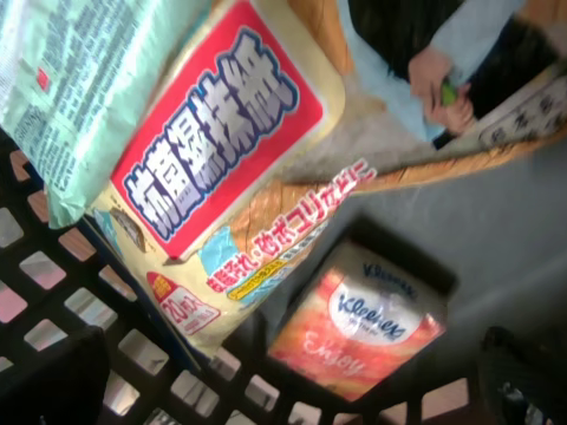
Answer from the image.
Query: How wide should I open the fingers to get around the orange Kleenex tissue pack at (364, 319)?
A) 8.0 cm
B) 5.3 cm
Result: B)
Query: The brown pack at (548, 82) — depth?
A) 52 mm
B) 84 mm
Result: B)
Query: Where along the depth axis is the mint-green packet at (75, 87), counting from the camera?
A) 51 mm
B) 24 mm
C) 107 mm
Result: C)
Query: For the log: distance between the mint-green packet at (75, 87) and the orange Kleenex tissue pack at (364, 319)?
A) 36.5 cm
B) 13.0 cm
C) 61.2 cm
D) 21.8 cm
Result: B)
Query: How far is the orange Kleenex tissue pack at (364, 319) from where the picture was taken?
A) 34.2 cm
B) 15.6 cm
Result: B)
